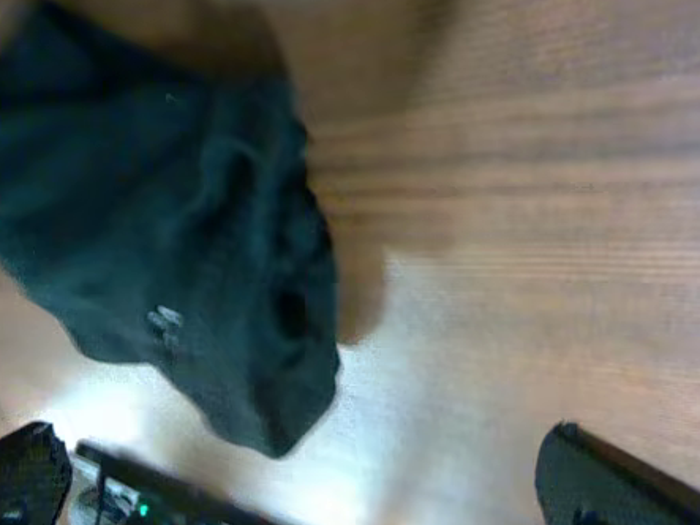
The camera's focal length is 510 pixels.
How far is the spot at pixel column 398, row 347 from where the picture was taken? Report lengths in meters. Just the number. 0.223
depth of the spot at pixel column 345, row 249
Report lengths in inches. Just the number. 7.9
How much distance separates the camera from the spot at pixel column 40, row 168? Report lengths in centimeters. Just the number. 16.9
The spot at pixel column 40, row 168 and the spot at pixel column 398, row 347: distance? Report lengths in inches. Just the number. 6.1
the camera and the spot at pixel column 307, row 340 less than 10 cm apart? no
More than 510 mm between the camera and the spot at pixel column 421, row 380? no
